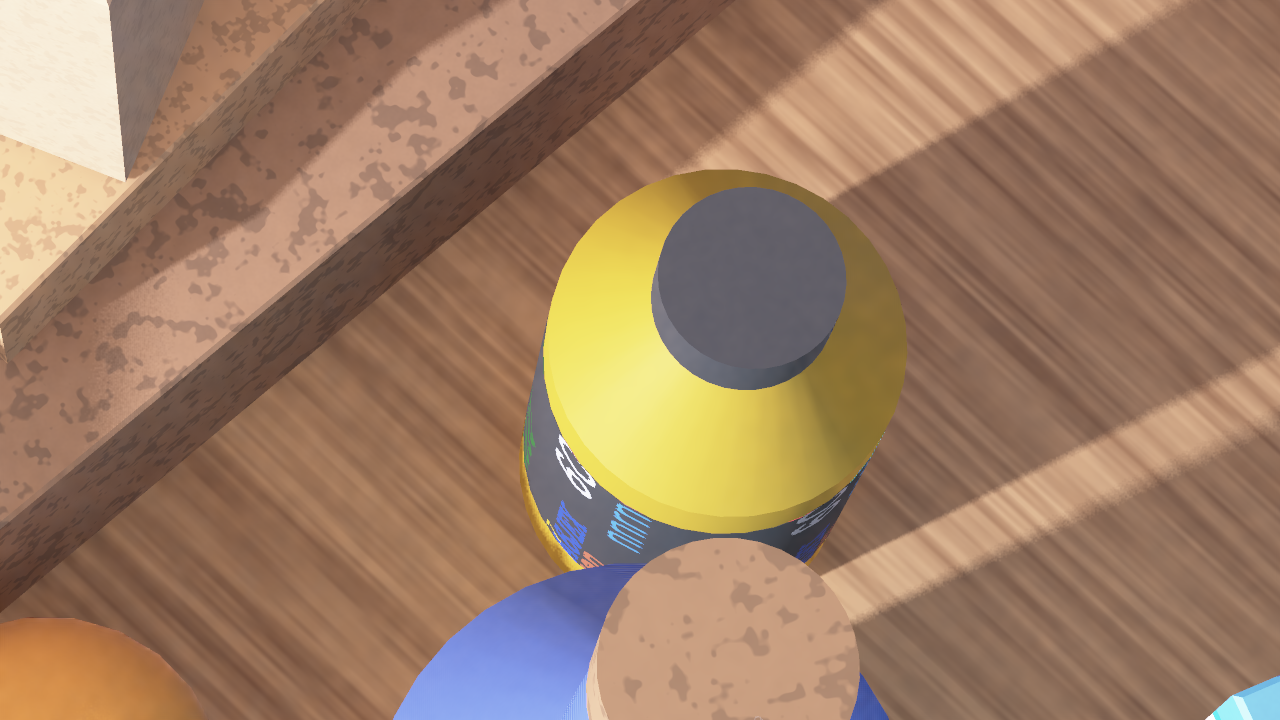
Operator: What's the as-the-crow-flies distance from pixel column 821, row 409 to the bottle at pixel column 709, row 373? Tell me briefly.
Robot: Straight line: 25 mm.
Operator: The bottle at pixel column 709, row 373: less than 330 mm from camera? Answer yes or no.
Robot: No
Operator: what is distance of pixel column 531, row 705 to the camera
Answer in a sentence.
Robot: The depth is 576 mm.
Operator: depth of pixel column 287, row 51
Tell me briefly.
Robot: Depth: 757 mm.
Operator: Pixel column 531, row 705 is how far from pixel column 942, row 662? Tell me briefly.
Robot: Around 249 mm, point to point.
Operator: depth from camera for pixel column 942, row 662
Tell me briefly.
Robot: Approximately 815 mm.
